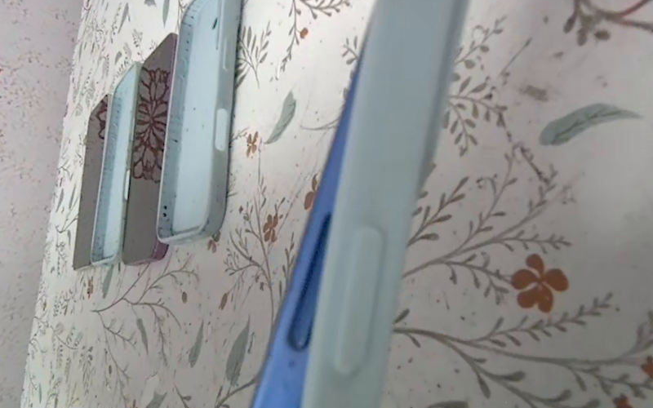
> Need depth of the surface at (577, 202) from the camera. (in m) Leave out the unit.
0.137
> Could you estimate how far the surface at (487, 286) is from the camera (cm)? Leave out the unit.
15.3
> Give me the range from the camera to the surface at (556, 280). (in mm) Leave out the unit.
137
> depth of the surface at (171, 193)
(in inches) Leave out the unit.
13.7
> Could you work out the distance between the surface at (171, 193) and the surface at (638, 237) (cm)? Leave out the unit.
28.0
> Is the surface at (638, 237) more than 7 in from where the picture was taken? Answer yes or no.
No.
